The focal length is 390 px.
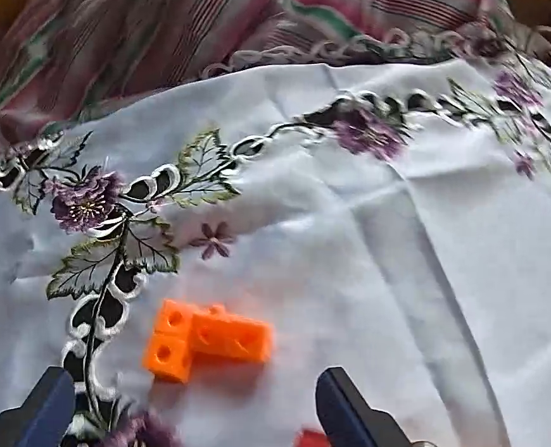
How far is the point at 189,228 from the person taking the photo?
250mm

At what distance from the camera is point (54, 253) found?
0.24m

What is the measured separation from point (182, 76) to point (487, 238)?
36.4 cm

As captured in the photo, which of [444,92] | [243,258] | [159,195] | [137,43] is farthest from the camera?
[137,43]

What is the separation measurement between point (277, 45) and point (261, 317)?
0.995 ft

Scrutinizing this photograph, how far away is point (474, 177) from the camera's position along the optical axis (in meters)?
0.27

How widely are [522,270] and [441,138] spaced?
0.421 ft

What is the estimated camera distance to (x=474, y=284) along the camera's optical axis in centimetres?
21.7

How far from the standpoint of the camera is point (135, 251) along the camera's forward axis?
0.804 feet

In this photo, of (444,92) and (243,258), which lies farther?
(444,92)

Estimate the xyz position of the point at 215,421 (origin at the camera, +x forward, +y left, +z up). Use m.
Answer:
(0.177, 0.028, -0.100)

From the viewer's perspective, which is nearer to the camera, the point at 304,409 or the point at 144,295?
the point at 304,409

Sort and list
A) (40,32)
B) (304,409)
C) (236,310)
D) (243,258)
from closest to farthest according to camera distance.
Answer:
1. (304,409)
2. (236,310)
3. (243,258)
4. (40,32)

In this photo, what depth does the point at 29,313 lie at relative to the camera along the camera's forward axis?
21.6cm

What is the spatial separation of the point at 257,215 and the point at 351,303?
0.09 m

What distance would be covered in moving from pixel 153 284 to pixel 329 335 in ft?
0.37

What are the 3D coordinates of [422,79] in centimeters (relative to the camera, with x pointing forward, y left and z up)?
(34.0, -14.6, 13.8)

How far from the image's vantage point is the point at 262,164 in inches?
11.01

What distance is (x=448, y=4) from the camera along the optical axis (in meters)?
0.38

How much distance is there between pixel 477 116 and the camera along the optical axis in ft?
1.06

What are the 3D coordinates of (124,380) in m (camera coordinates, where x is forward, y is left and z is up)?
(0.191, 0.082, -0.087)

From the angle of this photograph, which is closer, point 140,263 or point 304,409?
point 304,409

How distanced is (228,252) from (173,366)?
8.5cm
